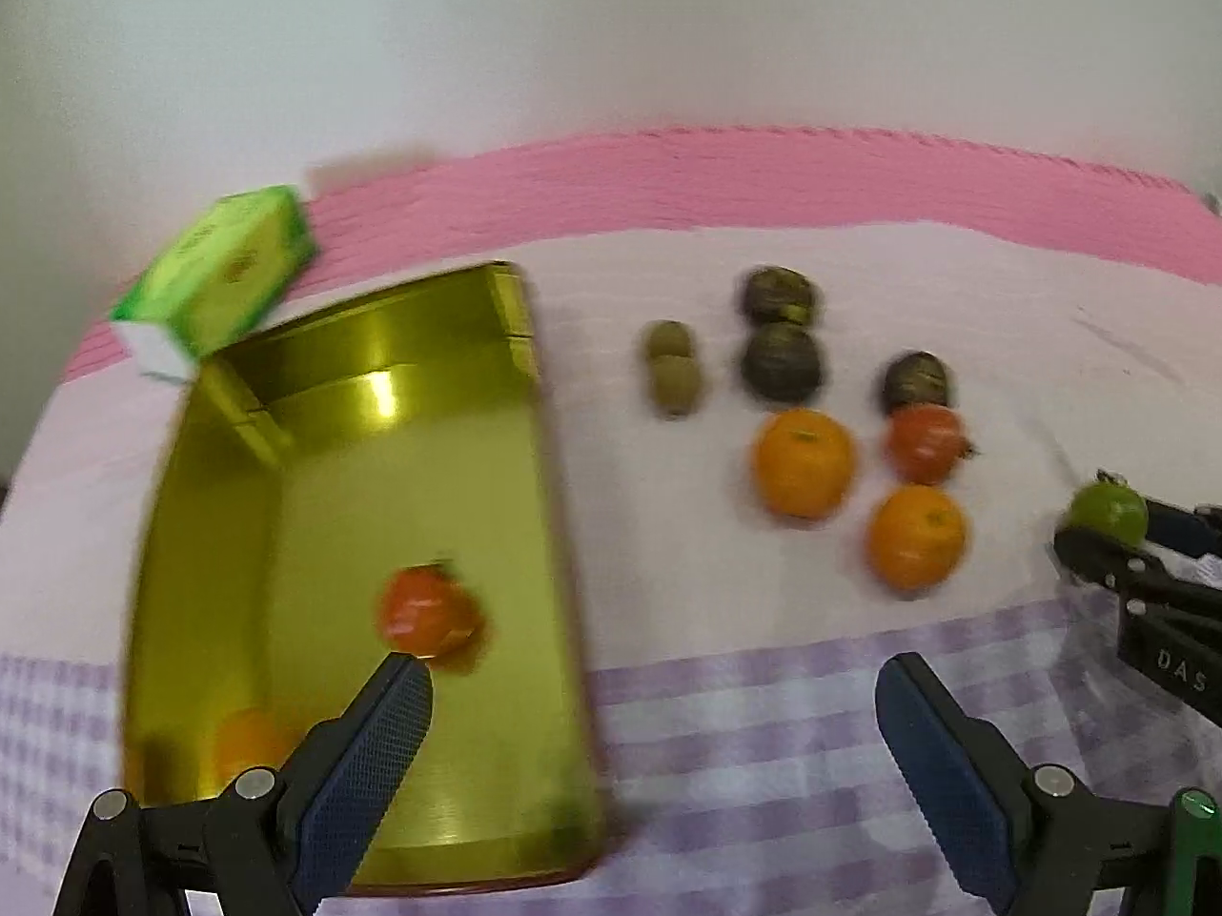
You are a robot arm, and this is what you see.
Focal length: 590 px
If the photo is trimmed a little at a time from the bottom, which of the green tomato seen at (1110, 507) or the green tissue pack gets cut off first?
the green tomato
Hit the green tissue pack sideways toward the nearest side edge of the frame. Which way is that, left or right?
left
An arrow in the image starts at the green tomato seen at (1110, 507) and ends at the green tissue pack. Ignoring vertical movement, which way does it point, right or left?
left
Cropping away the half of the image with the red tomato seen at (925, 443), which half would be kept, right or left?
left
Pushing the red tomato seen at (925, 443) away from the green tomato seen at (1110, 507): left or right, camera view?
left
